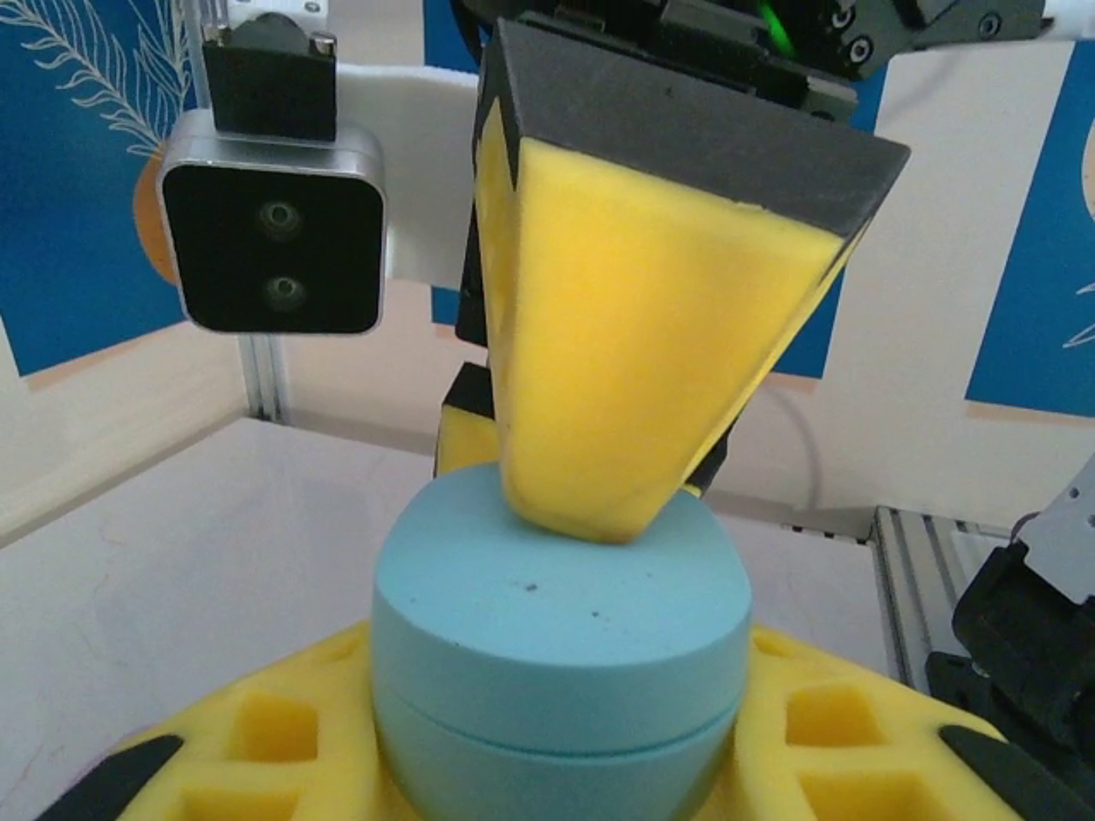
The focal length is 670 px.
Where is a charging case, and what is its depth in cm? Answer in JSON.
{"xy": [565, 633], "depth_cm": 5.9}
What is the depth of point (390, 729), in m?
0.064
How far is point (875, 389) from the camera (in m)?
0.634
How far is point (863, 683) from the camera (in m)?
0.070
